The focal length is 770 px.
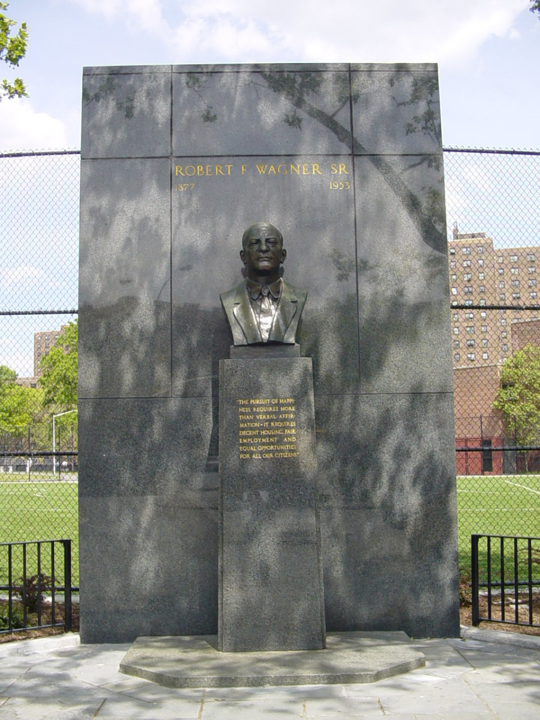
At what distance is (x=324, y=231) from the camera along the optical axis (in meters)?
8.18

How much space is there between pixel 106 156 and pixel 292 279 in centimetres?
237

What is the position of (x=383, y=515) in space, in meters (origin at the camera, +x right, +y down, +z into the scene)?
(1.15, 1.58, 7.86)

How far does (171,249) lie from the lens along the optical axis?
8.11 metres

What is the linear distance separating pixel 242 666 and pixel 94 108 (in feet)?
19.0

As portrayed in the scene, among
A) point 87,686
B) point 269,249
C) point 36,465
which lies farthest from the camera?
point 36,465

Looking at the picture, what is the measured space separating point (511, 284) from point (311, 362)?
15.6 ft

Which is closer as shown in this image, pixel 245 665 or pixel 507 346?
pixel 245 665

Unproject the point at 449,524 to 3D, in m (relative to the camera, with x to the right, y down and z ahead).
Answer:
(1.83, 1.68, 7.90)

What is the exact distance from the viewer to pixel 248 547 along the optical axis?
22.9ft

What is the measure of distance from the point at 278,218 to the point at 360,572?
374cm

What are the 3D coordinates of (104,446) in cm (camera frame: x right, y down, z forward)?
(-169, 87, 787)

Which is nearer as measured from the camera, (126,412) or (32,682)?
(32,682)

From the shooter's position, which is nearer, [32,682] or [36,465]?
[32,682]

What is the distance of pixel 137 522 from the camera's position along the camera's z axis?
307 inches

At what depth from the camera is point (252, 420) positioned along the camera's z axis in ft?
23.2

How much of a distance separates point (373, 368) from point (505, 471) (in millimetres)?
11449

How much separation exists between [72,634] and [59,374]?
30455 millimetres

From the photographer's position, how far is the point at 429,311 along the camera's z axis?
8.16 m

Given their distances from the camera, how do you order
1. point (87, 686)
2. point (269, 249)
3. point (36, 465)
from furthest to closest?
point (36, 465), point (269, 249), point (87, 686)

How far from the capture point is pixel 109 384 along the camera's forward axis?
314 inches

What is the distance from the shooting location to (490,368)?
2517 centimetres

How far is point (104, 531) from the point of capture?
25.6 feet
